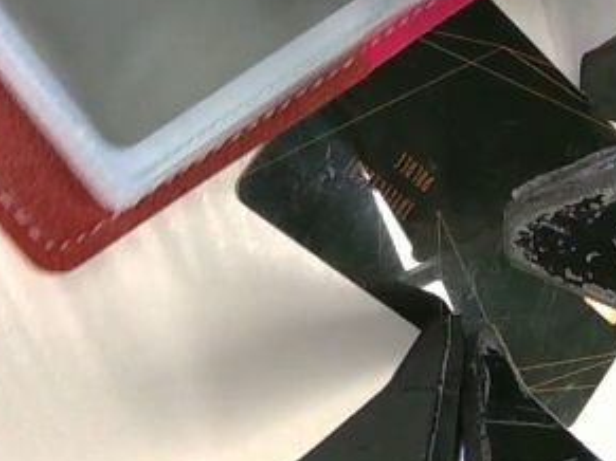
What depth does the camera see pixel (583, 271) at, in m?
Around 0.118 m
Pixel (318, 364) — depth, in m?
Around 0.144 m
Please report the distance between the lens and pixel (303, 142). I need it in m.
Around 0.136 m
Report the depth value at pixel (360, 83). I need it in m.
Around 0.137 m
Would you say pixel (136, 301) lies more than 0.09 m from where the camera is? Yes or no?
Yes
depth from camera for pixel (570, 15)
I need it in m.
Around 0.147 m
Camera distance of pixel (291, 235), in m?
Around 0.138 m
